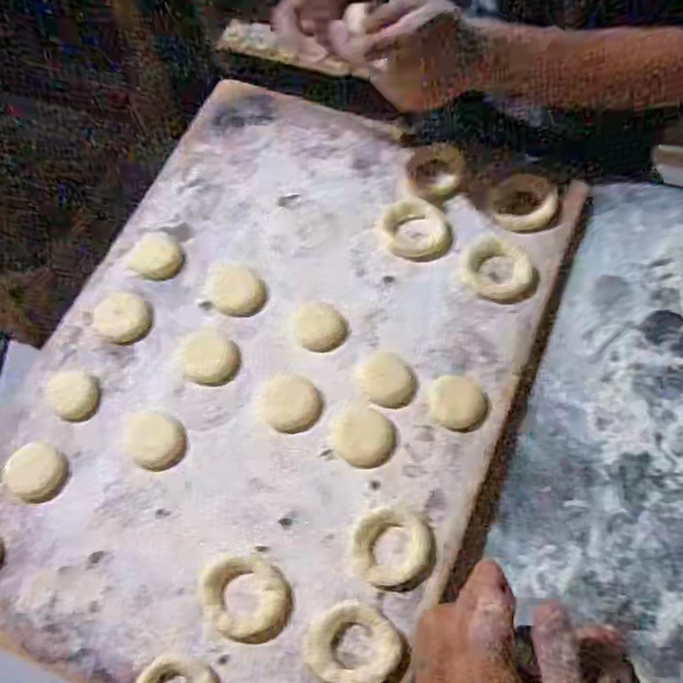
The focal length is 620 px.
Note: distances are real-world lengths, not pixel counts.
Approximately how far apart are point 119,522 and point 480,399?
12.79 inches

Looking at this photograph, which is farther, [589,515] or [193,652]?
[589,515]

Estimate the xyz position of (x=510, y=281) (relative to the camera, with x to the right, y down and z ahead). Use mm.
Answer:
(161, -56, 606)

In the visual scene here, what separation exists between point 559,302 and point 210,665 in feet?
1.484

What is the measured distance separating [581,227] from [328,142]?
0.284 meters

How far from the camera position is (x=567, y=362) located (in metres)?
0.582

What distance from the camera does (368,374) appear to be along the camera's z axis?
0.563 m

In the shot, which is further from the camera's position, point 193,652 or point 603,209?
point 603,209

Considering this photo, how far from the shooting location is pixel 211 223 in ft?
2.150

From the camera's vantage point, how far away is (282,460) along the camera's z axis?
0.529 meters

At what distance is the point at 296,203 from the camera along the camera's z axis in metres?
0.669

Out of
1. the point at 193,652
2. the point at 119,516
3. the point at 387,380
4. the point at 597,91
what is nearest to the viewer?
the point at 193,652

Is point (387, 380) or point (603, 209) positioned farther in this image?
point (603, 209)

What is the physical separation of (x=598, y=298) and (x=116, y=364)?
0.467 meters

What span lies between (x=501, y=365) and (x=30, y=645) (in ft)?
1.508

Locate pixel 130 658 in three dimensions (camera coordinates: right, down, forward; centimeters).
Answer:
(-16.3, 24.5, 45.5)

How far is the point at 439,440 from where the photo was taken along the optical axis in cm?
52.9

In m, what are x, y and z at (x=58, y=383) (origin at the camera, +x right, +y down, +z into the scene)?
(-0.266, 0.040, 0.578)

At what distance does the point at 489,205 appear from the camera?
0.653 meters

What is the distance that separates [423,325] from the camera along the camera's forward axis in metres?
0.584

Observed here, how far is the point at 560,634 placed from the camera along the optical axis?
1.058 feet

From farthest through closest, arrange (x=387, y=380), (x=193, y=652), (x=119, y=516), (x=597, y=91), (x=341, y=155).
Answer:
(x=341, y=155)
(x=597, y=91)
(x=387, y=380)
(x=119, y=516)
(x=193, y=652)

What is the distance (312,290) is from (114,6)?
1.161 feet
